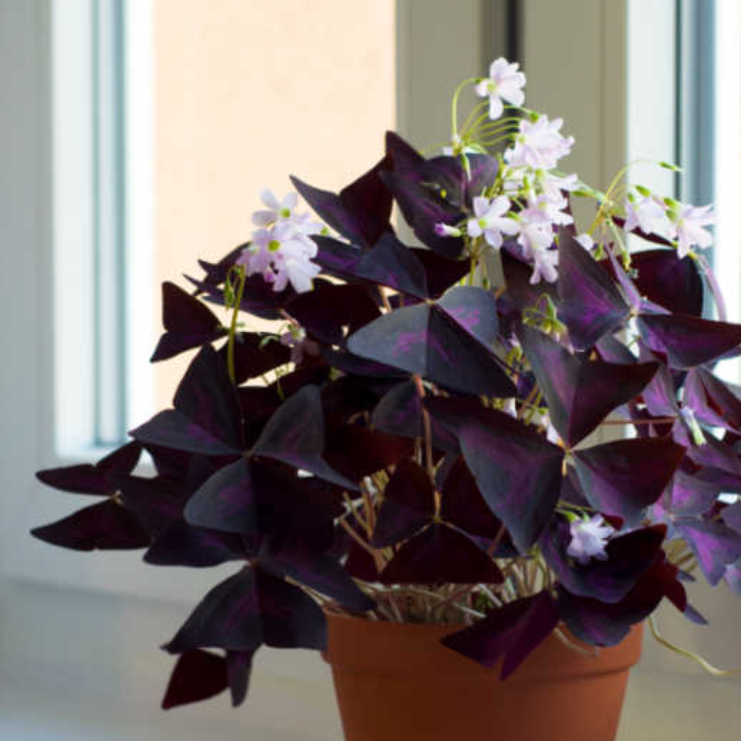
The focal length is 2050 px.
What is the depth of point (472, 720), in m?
0.879
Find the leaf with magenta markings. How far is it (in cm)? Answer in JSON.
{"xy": [432, 351], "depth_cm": 78.9}
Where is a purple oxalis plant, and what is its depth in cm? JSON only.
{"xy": [484, 425], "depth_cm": 79.1}
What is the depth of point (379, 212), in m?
0.872
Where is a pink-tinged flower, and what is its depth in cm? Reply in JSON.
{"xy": [538, 143], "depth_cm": 85.8}
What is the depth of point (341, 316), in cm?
85.1
